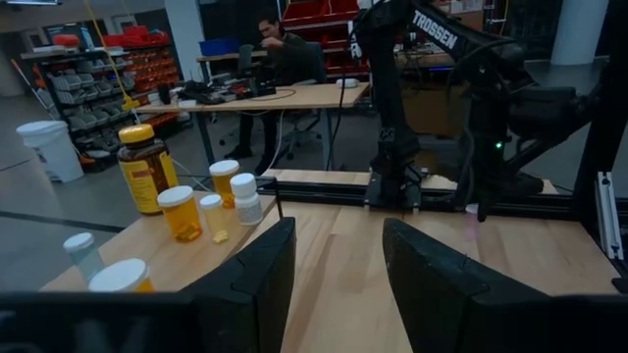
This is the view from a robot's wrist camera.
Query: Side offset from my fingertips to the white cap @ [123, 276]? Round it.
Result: left: 18 cm
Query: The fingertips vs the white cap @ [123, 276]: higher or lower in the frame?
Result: higher
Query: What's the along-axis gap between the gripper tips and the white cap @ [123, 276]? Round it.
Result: 13 cm
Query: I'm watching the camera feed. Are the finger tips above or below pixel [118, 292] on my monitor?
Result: above
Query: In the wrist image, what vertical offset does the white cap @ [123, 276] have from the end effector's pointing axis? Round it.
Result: down: 12 cm
